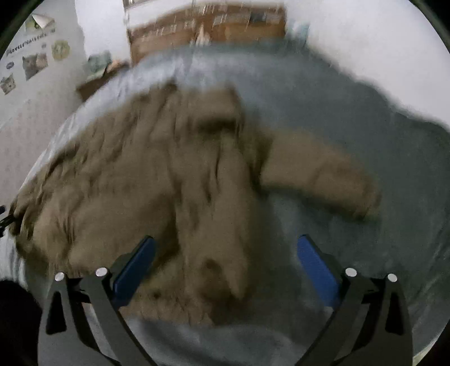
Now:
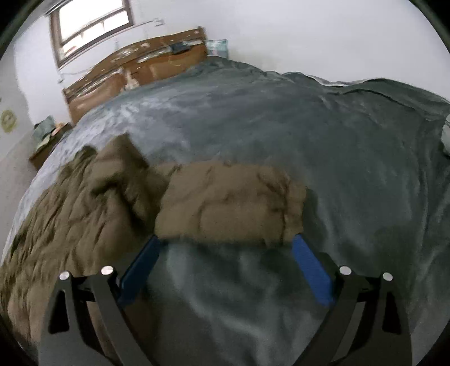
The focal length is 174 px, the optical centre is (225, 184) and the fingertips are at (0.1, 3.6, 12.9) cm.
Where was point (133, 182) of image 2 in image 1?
[242, 129]
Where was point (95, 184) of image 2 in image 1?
[207, 117]
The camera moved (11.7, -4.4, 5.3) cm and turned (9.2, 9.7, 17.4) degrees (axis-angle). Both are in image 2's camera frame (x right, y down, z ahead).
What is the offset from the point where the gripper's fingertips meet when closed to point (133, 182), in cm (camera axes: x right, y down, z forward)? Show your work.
Match in image 1: (242, 129)
Lens distortion: too large to triangulate
Estimated depth ≈ 25.1 cm
Right of the camera ≈ -14.8 cm
Down from the camera ≈ -0.3 cm
From the fingertips = (right, down, depth) - fingertips = (-14.8, -0.3, 25.1) - (0.1, 3.6, 12.9) = (-14.9, -3.9, 12.2) cm
Between the fingers? no
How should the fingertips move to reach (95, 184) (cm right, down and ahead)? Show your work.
Match in image 1: (207, 117)
Lens distortion: too large to triangulate
Estimated depth ≈ 23.6 cm
Right of the camera ≈ -22.4 cm
Down from the camera ≈ 0.0 cm
From the fingertips = (right, down, depth) - fingertips = (-22.4, 0.0, 23.6) - (0.1, 3.6, 12.9) = (-22.5, -3.6, 10.7) cm
Between the fingers? no
